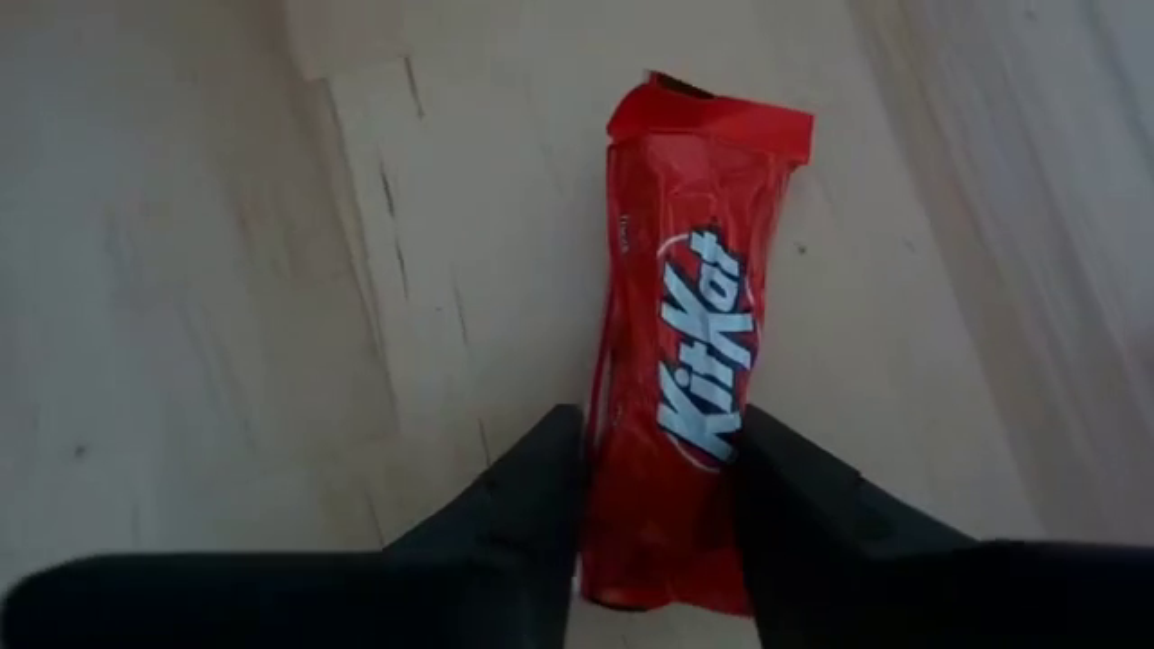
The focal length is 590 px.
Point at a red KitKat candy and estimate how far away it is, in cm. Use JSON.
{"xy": [686, 361], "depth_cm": 8.9}
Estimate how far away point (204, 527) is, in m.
0.103
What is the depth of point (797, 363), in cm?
10.9
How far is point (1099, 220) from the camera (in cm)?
11.4
